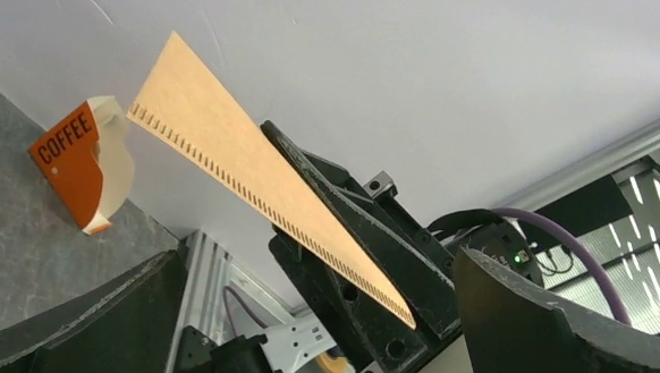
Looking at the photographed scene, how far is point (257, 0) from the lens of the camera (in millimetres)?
662

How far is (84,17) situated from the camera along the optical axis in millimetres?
655

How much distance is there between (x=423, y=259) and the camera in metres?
0.228

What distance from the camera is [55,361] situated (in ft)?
0.246

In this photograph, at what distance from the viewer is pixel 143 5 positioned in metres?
0.653

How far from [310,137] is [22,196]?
1.345ft

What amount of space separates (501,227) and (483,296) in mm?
210

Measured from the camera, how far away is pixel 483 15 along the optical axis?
2.286 ft

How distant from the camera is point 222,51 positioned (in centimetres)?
69.9

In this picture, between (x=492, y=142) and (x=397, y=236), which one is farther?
(x=492, y=142)

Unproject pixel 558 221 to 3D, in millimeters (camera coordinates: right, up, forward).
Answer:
(476, -74, 1024)

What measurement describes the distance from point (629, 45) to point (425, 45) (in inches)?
12.29

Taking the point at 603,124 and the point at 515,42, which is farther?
the point at 603,124

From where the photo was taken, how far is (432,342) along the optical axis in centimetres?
22.1

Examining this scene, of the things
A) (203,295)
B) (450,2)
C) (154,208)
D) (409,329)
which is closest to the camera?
(409,329)

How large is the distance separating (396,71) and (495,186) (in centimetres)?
29.8

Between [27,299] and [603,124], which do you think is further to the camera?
[603,124]

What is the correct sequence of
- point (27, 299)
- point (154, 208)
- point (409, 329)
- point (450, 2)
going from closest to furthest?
point (409, 329) → point (27, 299) → point (450, 2) → point (154, 208)

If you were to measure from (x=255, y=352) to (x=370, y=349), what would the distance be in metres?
0.408

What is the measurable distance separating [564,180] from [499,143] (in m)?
0.143

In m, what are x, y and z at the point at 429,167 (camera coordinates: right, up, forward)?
(0.170, 0.033, 0.846)

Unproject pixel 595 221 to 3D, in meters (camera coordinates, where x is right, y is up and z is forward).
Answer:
(0.550, -0.073, 1.016)

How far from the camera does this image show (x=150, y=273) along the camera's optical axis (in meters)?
0.117
